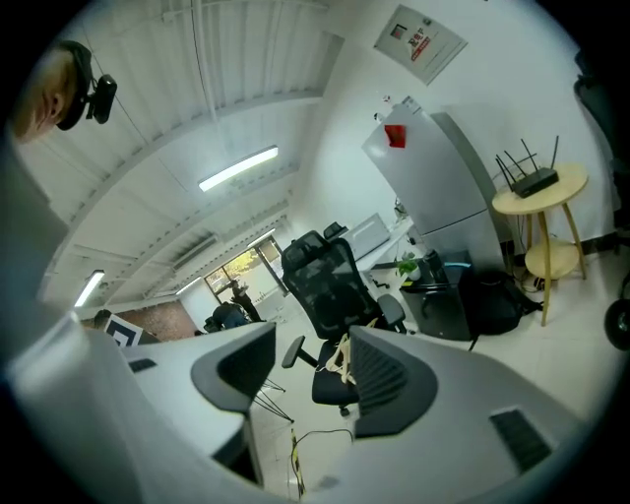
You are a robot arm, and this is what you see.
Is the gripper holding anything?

No, the gripper's jaws are open with nothing held between them.

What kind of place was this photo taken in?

An indoor office or workshop

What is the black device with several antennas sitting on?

A small round wooden table

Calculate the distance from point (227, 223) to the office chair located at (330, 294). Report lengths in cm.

~402cm.

